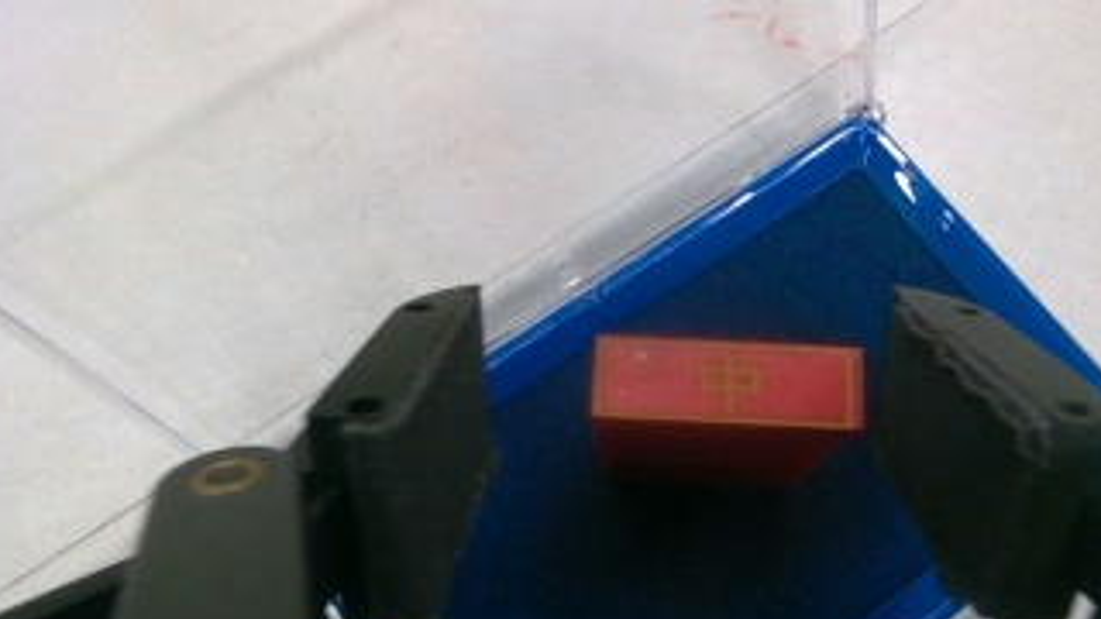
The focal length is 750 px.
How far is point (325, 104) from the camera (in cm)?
16.7
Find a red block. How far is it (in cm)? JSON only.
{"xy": [717, 410], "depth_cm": 9.1}
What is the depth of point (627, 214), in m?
0.16
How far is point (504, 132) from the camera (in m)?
0.16
